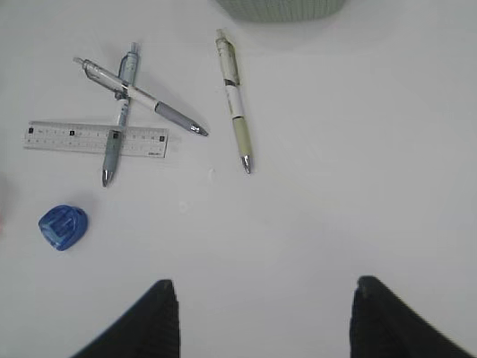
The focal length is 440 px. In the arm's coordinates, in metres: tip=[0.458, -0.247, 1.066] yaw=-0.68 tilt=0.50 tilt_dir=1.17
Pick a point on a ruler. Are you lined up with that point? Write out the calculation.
Ruler: at (56, 136)
Spot straight below the gripper: (303, 241)
Offset right in the image: about -0.253 m
Offset up in the image: about 0.108 m
Image right, in the arm's axes = (cos(yaw), sin(yaw)) = (cos(-0.68), sin(-0.68)) = (0.778, -0.629)
Image up, in the arm's axes = (-sin(yaw), cos(yaw)) = (0.629, 0.778)
Move = offset right * image right + offset up * image up = -0.253 * (0.778, -0.629) + 0.108 * (0.629, 0.778) = (-0.129, 0.243) m
Target = tip + move = (0.458, -0.247) + (-0.129, 0.243) = (0.329, -0.004) m
Length of the move = sqrt((-0.129)^2 + 0.243^2) = 0.275 m
Lined up (within 0.02 m)? 0.275 >= 0.02, so no
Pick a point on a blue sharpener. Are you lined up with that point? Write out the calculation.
Blue sharpener: at (64, 224)
Spot straight below the gripper: (303, 241)
Offset right in the image: about -0.229 m
Offset up in the image: about 0.018 m
Image right, in the arm's axes = (cos(yaw), sin(yaw)) = (cos(-0.68), sin(-0.68)) = (0.778, -0.629)
Image up, in the arm's axes = (-sin(yaw), cos(yaw)) = (0.629, 0.778)
Move = offset right * image right + offset up * image up = -0.229 * (0.778, -0.629) + 0.018 * (0.629, 0.778) = (-0.167, 0.158) m
Target = tip + move = (0.458, -0.247) + (-0.167, 0.158) = (0.291, -0.089) m
Length of the move = sqrt((-0.167)^2 + 0.158^2) = 0.230 m
Lined up (within 0.02 m)? 0.230 >= 0.02, so no
